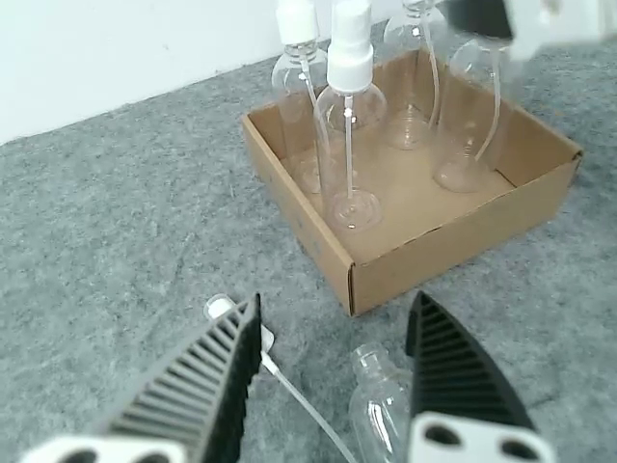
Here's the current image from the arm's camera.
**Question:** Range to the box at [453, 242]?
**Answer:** About 228mm from the camera.

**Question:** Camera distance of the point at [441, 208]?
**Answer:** Around 281mm.

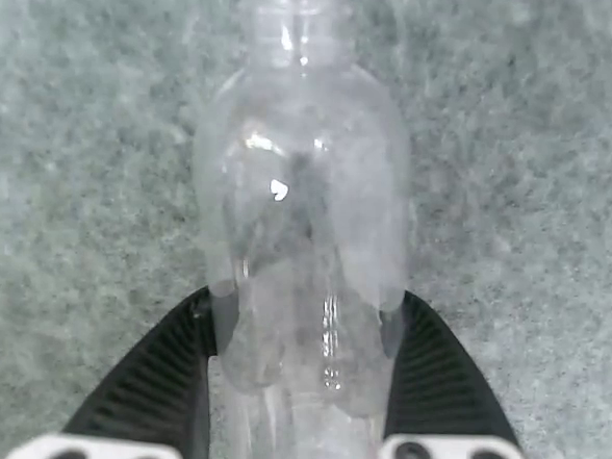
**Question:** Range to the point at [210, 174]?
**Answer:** About 111mm from the camera.

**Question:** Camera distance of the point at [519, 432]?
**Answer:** Around 157mm.

